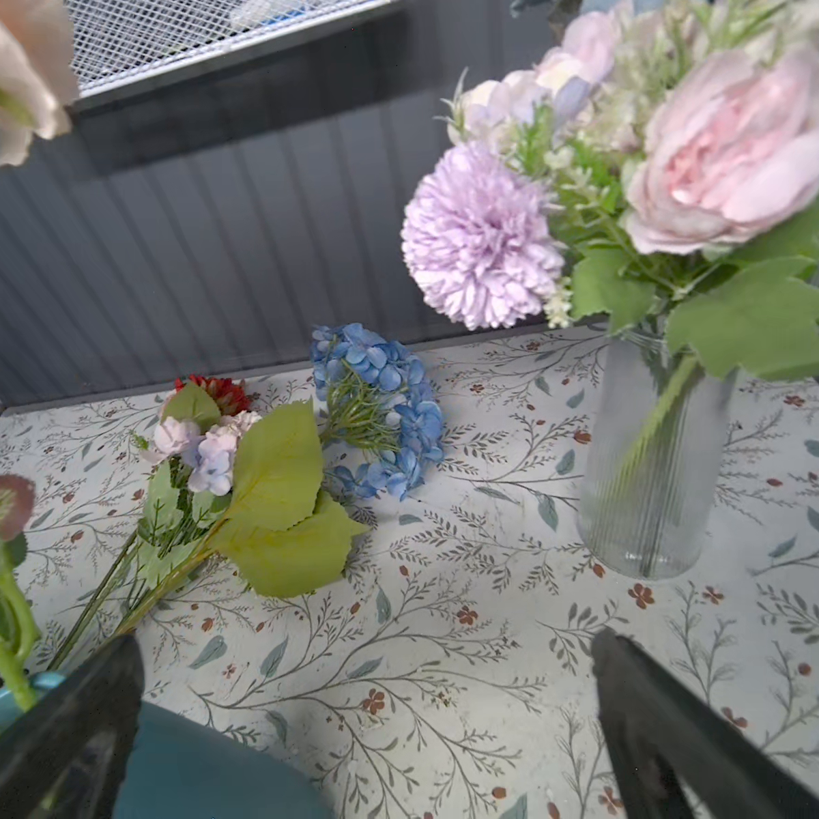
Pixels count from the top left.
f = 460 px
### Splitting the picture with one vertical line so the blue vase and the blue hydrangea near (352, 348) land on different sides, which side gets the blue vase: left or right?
left

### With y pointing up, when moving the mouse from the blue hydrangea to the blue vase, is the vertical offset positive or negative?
negative

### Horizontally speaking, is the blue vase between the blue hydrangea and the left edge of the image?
yes

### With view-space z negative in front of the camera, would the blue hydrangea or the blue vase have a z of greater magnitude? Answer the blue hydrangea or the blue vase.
the blue hydrangea

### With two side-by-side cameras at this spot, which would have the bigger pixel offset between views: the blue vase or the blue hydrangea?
the blue vase

